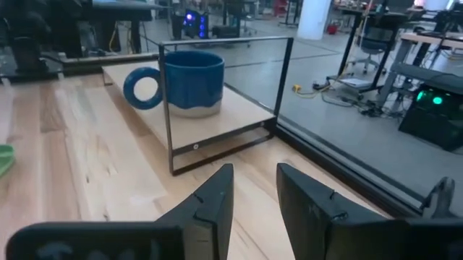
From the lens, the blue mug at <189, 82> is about 35.8 cm away.
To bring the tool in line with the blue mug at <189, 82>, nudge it left.
